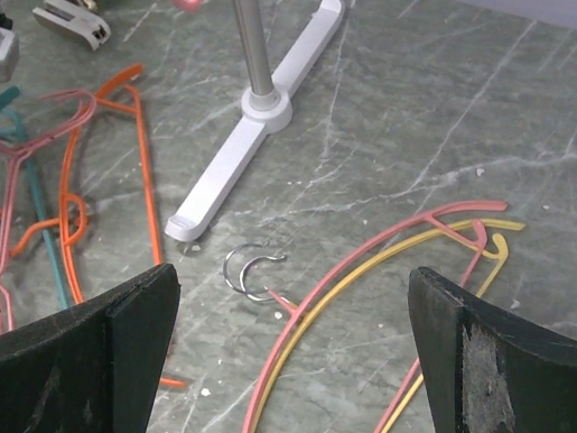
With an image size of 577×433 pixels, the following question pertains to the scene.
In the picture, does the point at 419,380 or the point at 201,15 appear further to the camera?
the point at 201,15

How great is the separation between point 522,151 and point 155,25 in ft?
1.64

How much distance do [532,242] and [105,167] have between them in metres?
0.47

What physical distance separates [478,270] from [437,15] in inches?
14.06

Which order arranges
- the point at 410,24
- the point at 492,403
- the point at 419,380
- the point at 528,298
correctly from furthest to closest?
the point at 410,24 > the point at 528,298 > the point at 419,380 > the point at 492,403

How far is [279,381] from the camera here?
39.9cm

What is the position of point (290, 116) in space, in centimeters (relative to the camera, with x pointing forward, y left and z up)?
(51.4, -0.3, 11.6)

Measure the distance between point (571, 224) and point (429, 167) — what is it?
15.6 cm

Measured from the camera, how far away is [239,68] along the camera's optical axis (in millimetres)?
565

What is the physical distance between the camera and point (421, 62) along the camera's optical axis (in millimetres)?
546

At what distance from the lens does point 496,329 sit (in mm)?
85

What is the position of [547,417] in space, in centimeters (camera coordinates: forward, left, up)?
(6.1, -3.7, -2.9)

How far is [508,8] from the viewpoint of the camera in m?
0.57

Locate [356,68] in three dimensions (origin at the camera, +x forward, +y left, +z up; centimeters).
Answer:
(54.9, -8.6, 18.4)

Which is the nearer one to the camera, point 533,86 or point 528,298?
point 528,298

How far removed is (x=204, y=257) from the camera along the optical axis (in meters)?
0.46

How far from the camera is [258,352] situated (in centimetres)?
41.2

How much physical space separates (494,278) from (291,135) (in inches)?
10.56

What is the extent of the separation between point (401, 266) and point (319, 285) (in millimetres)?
86

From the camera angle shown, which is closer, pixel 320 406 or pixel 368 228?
pixel 320 406

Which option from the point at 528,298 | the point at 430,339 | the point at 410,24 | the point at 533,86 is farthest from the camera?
the point at 410,24

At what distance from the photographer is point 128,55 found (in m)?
0.59

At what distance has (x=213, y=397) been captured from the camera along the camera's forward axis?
398mm
